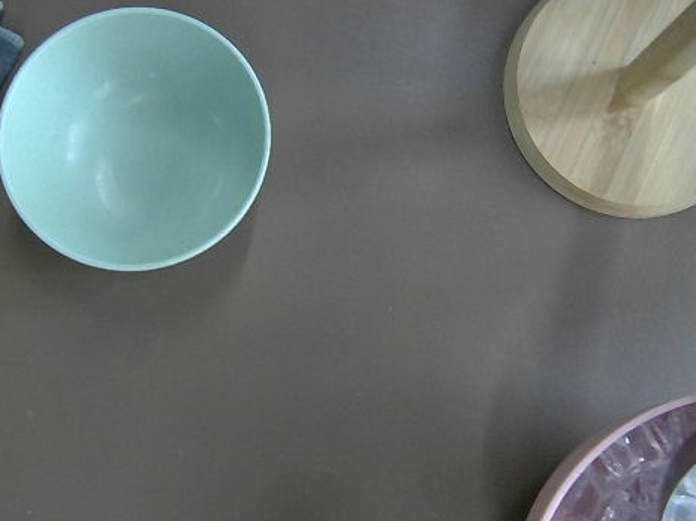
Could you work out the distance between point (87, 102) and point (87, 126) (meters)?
about 0.013 m
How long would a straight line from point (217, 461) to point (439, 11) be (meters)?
about 0.291 m
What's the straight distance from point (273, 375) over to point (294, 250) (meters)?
about 0.071 m
